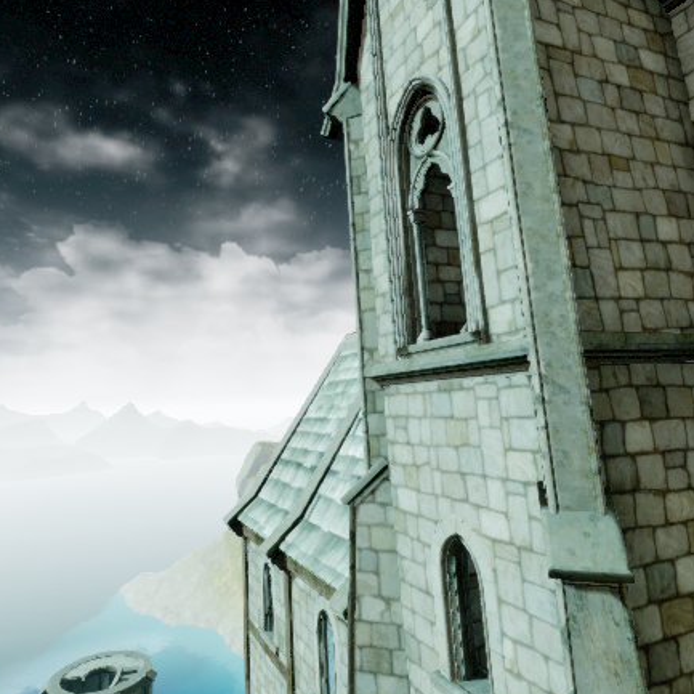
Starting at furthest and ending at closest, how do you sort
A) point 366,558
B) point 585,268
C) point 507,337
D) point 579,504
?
1. point 366,558
2. point 507,337
3. point 585,268
4. point 579,504

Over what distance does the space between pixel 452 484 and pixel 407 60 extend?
21.4 feet

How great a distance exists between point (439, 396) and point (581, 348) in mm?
2376

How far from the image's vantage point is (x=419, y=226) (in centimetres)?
810

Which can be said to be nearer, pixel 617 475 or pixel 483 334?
pixel 617 475

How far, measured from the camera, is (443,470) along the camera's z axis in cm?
738

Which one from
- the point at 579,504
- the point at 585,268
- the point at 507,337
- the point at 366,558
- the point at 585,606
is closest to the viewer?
the point at 585,606

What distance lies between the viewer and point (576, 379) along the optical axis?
17.7 feet

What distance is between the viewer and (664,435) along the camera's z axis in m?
5.98

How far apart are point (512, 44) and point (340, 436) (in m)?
10.5

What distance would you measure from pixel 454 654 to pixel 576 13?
8607mm

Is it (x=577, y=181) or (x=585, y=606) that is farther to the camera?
(x=577, y=181)

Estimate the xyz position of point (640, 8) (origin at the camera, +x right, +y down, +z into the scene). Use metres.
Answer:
(4.18, -4.86, 7.16)

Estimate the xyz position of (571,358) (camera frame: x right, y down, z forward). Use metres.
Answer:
(2.29, 0.08, 5.44)

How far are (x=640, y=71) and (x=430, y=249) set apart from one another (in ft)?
13.2

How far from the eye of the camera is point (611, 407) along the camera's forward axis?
5674mm

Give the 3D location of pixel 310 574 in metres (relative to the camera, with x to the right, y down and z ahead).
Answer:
(-0.83, 4.83, 11.54)

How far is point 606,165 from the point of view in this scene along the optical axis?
623 cm

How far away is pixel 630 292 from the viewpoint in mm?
6041

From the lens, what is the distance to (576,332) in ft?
17.7

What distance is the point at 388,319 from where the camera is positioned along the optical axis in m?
8.54

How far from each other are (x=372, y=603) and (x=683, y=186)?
7.55 metres

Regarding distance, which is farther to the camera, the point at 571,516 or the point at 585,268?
the point at 585,268
